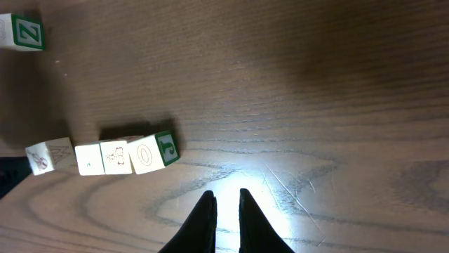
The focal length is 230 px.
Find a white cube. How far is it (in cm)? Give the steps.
Position in the image: (153, 150)
Endpoints: (131, 158), (176, 146)
Apparent size = √((176 − 131)² + (158 − 146)²) = 47 px
Physical size ≈ 4.1 cm
Distance = focal length × physical size / apparent size = 230 × 4.1 / 47 = 20.1 cm
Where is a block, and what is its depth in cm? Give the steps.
Position in the image: (50, 154)
Endpoints: (47, 141), (54, 169)
Apparent size = √((54 − 47)² + (169 − 141)²) = 29 px
Physical size ≈ 3.1 cm
Distance = focal length × physical size / apparent size = 230 × 3.1 / 29 = 24.6 cm
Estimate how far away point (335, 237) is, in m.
0.190
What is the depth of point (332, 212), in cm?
18.9
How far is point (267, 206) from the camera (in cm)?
20.3
